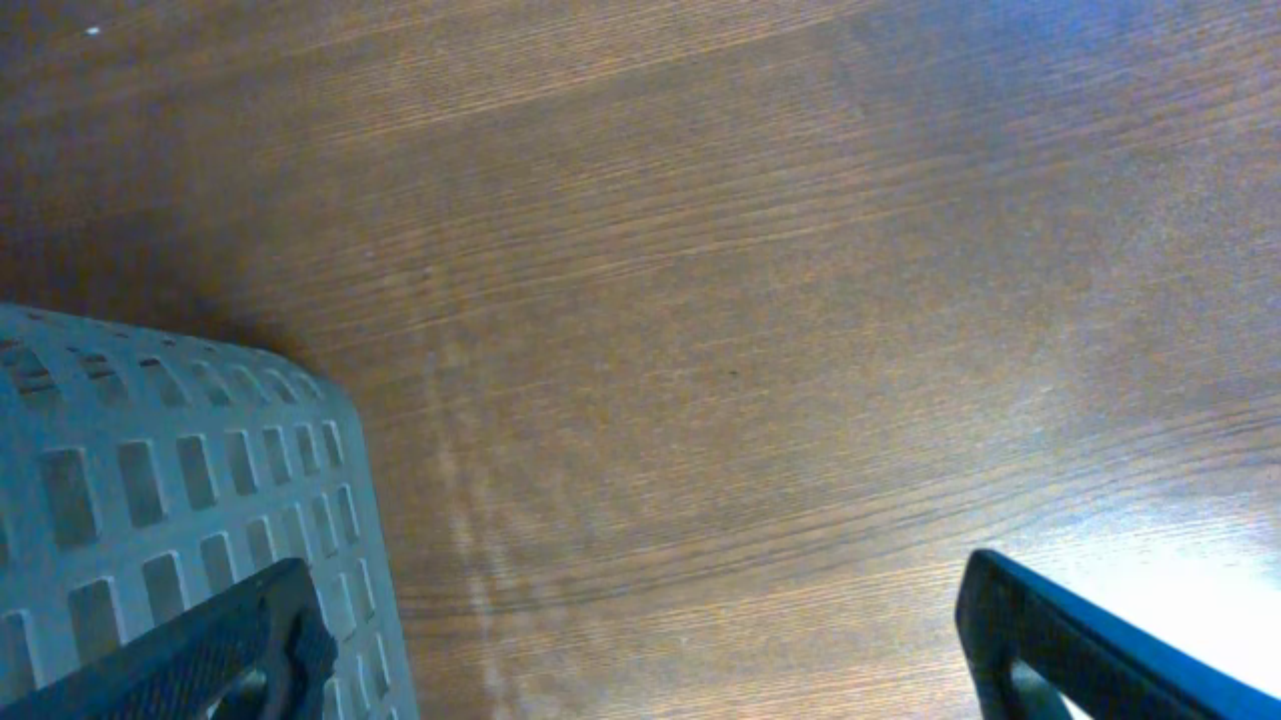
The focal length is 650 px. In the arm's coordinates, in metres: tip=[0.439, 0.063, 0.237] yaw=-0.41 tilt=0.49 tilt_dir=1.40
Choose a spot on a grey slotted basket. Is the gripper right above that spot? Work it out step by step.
Grey slotted basket: pixel (185, 463)
Where the gripper would land: (701, 437)
Gap right in the picture: about -0.165 m
Gap up in the picture: about 0.001 m
Picture right, in the arm's axes = (cos(yaw), sin(yaw)) = (cos(-0.41), sin(-0.41)) = (0.917, -0.399)
Picture up, in the arm's axes = (-sin(yaw), cos(yaw)) = (0.399, 0.917)
Move = gap right * picture right + gap up * picture up = -0.165 * (0.917, -0.399) + 0.001 * (0.399, 0.917) = (-0.151, 0.067) m
Goal = tip + move = (0.439, 0.063) + (-0.151, 0.067) = (0.288, 0.130) m
Distance to move = sqrt((-0.151)^2 + 0.067^2) = 0.165 m
Lined up (within 0.02 m)? 0.165 >= 0.02, so no
